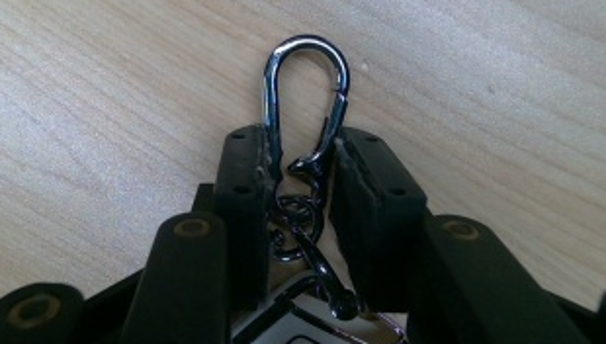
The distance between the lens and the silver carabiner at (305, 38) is 102 millimetres.
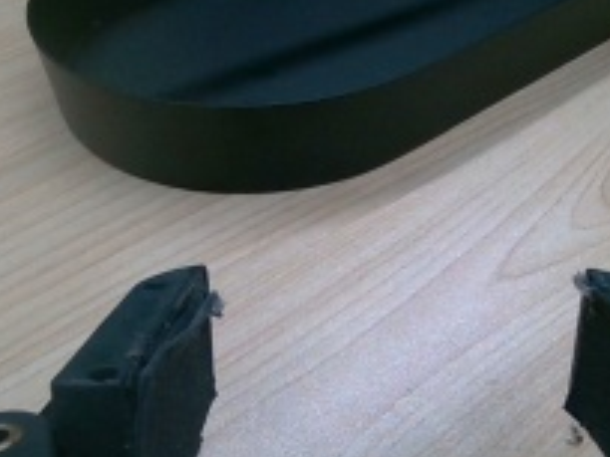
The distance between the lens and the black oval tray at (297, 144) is 185 millimetres.
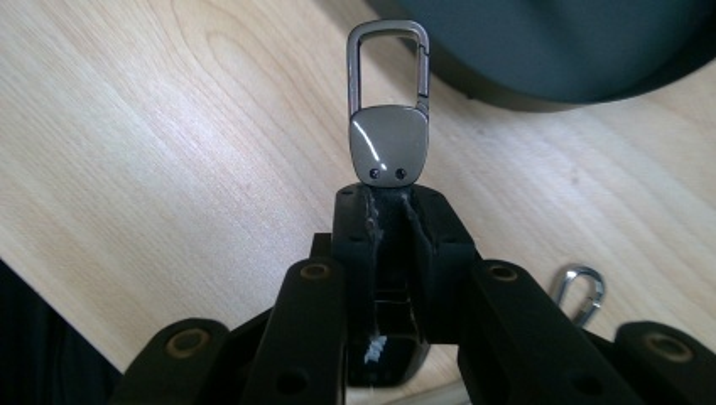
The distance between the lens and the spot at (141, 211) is 161 millimetres.
